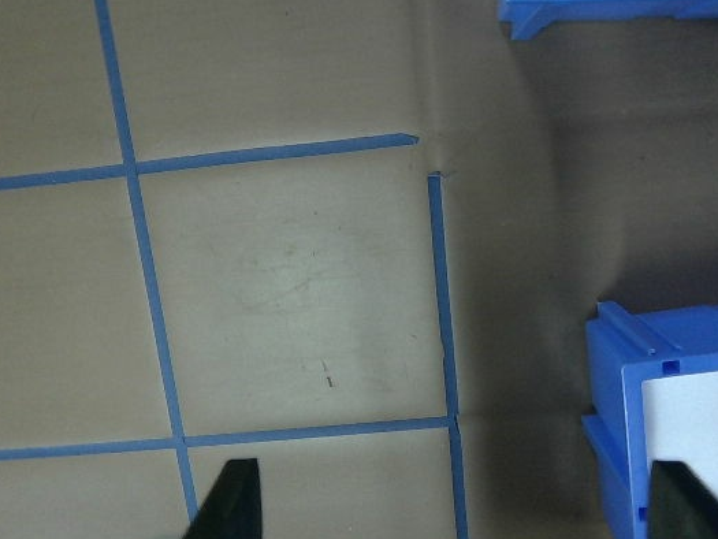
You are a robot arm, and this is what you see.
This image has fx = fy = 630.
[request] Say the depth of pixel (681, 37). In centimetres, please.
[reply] 45.5
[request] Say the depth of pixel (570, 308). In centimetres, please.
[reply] 50.4
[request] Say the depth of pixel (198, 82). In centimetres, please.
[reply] 49.6
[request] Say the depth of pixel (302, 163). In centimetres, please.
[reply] 50.1
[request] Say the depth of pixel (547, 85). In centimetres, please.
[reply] 47.1
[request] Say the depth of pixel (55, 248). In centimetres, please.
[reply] 53.5
